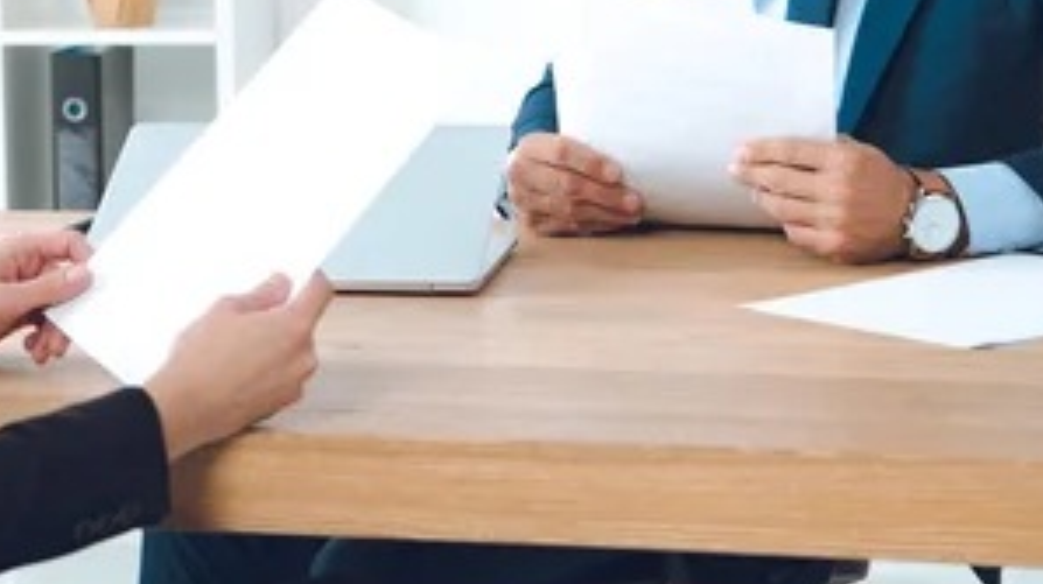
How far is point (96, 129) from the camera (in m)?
4.461
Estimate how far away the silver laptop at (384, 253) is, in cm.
214.5
